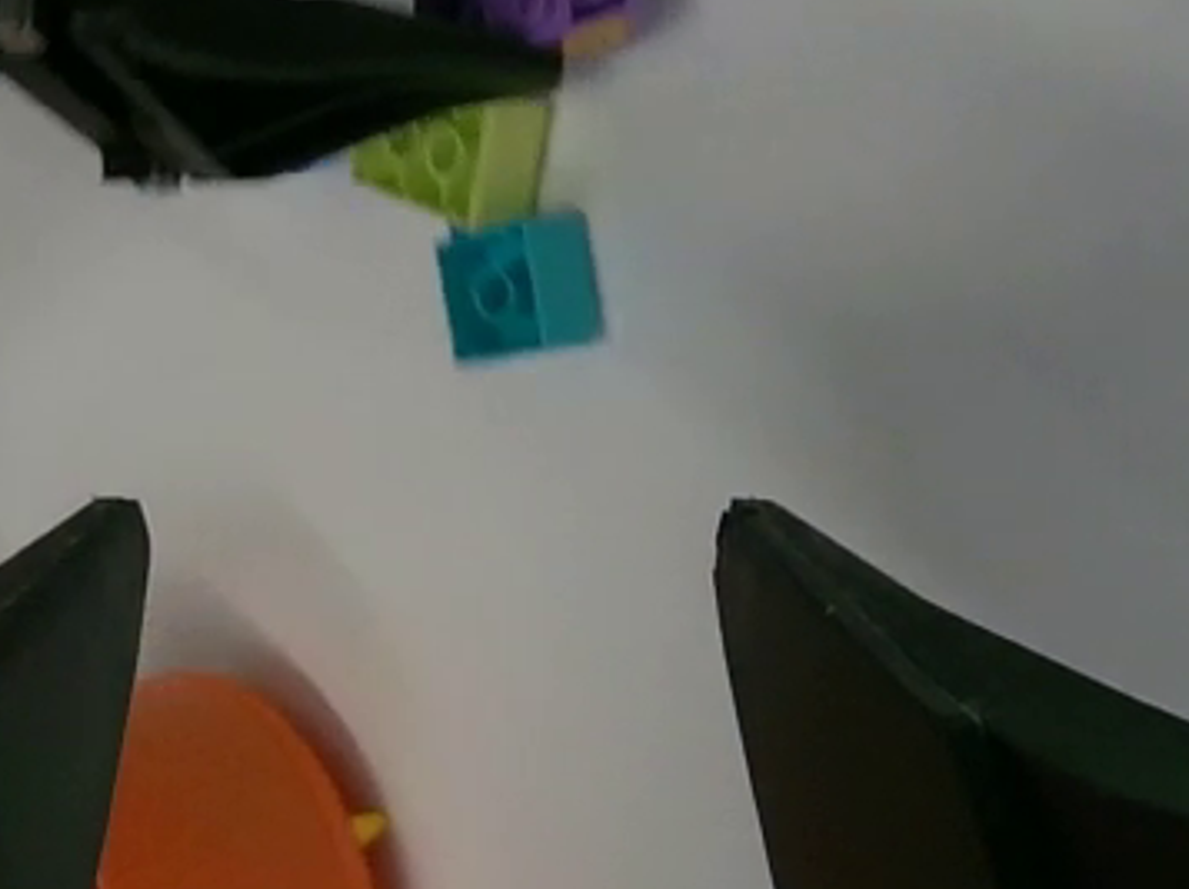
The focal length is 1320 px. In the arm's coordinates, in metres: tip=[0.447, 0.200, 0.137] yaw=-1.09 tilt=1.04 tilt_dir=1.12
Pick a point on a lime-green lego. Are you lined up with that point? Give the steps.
Lime-green lego: at (464, 168)
Where the gripper would land, going straight down: (986, 393)
Error right in the picture ≈ -0.121 m
Error up in the picture ≈ 0.047 m
Picture right, in the arm's axes = (cos(yaw), sin(yaw)) = (cos(-1.09), sin(-1.09)) = (0.462, -0.887)
Picture up, in the arm's axes = (-sin(yaw), cos(yaw)) = (0.887, 0.462)
Move = error right × picture right + error up × picture up = -0.121 × (0.462, -0.887) + 0.047 × (0.887, 0.462) = (-0.014, 0.129) m
Goal = tip + move = (0.447, 0.200) + (-0.014, 0.129) = (0.433, 0.329) m
Distance to move = √((-0.014)² + 0.129²) = 0.130 m
Lined up (within 0.02 m)? 0.130 ≥ 0.02, so no
